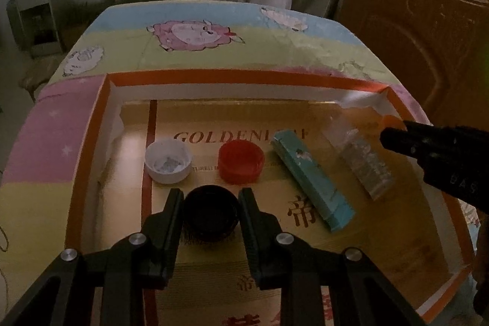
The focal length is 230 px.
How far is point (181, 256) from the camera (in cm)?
11.5
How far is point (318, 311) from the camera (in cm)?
4.3
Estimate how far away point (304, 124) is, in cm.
19.3
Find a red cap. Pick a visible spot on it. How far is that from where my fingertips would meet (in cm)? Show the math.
Where the fingertips would meet: pixel (211, 195), depth ≈ 13.1 cm
Red cap: pixel (240, 163), depth ≈ 14.7 cm
Forward = object depth - fingertip depth = 14.7 - 13.1 = 1.6 cm
Right of the fingertips ≈ 1.9 cm
Down from the fingertips ≈ -1.7 cm
Distance = sqrt(forward^2 + right^2 + down^2) = sqrt(1.6^2 + 1.9^2 + (-1.7)^2) = 3.0 cm
